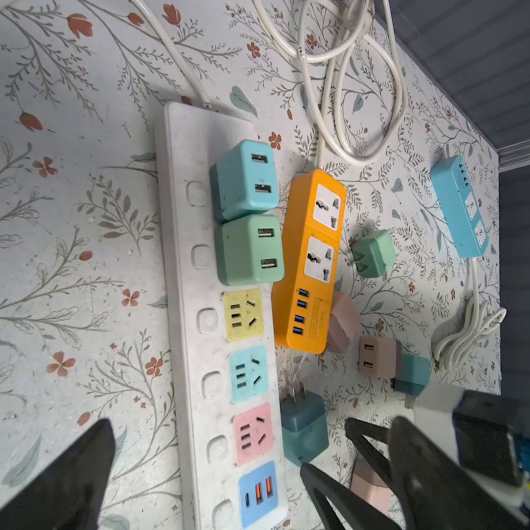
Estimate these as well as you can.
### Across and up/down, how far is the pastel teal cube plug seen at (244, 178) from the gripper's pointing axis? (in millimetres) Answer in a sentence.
To line the gripper up with the pastel teal cube plug seen at (244, 178) in its own frame, it should move 3 millimeters left and 50 millimeters up.

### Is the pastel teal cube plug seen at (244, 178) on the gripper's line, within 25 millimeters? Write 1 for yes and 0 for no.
0

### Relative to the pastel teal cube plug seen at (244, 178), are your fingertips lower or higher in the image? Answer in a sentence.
In the image, the fingertips appear lower than the pastel teal cube plug seen at (244, 178).

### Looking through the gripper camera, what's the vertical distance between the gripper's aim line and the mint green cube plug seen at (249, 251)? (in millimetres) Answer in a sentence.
To bring the jaws onto the mint green cube plug seen at (249, 251) vertically in the wrist view, the gripper should travel 13 millimeters up.

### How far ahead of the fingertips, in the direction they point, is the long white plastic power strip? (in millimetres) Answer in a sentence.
Along where the gripper points, the separation between its tips and the long white plastic power strip is 119 millimeters.

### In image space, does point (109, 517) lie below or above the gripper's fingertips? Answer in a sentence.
In the picture, point (109, 517) is below the gripper's fingertips.

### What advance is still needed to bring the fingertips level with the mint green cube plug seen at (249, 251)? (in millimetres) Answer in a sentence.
For the fingertips to be even with the mint green cube plug seen at (249, 251), the arm must advance 103 millimeters.

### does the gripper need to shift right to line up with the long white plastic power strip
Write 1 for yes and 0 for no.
0

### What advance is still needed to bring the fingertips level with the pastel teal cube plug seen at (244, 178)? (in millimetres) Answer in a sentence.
Moving straight along its axis, the tool tip reaches the level of the pastel teal cube plug seen at (244, 178) after 122 millimeters.

